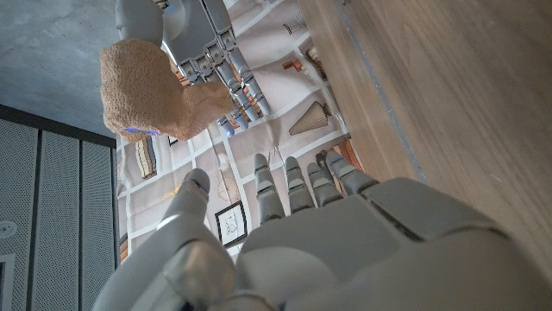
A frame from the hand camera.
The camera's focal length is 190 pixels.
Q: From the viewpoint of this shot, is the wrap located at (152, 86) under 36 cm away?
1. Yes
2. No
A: 1.
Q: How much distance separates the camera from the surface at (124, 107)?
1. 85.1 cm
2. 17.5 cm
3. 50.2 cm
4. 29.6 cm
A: 2.
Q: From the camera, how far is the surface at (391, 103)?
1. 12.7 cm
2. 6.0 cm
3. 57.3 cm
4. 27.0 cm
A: 4.
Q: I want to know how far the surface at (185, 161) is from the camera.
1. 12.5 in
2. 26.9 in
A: 2.
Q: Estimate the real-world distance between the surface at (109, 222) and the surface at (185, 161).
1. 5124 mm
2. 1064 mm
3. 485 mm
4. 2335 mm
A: 2.
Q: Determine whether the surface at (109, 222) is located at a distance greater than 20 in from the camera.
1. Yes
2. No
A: 1.
